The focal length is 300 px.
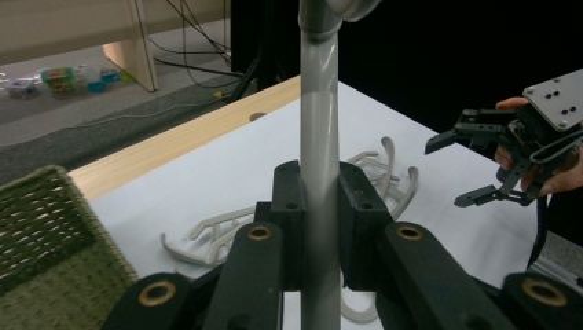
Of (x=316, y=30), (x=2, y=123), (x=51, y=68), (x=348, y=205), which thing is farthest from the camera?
(x=51, y=68)

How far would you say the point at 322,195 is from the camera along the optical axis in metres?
0.100

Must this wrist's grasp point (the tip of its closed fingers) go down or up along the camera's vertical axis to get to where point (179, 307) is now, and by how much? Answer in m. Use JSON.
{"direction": "down", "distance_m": 0.019}

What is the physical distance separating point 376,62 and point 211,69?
48.90 inches

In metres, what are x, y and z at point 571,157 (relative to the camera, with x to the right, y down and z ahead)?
(0.299, -0.008, 0.317)

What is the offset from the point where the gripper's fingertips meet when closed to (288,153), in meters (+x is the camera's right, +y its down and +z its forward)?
(-0.016, -0.029, 0.427)

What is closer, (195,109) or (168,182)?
(168,182)

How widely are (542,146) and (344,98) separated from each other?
16.85 inches

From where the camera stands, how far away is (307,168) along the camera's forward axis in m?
0.103

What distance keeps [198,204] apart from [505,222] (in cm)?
48.8

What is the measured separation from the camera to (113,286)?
337 mm

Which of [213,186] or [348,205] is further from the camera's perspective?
[213,186]

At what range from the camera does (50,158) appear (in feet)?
4.361

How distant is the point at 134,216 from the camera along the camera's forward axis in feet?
1.348

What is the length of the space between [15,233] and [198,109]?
4.798ft

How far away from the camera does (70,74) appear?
5.506 feet

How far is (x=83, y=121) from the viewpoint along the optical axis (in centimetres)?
152.2

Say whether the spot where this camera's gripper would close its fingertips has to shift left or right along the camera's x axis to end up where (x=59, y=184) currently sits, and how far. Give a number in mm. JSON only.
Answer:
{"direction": "left", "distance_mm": 256}

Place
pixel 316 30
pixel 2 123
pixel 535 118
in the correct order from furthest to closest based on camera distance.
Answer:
pixel 2 123, pixel 535 118, pixel 316 30

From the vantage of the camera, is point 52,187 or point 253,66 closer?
point 52,187

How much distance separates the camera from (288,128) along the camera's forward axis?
23.33 inches

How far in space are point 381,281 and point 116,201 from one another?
0.443m

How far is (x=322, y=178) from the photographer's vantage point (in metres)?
0.101

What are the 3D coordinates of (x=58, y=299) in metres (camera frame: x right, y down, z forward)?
(-0.253, 0.145, 0.321)

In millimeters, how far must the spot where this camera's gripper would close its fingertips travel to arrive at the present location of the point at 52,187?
329

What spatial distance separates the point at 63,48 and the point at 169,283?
174.9cm

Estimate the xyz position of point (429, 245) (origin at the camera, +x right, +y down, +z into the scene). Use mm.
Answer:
(32, 19, 69)
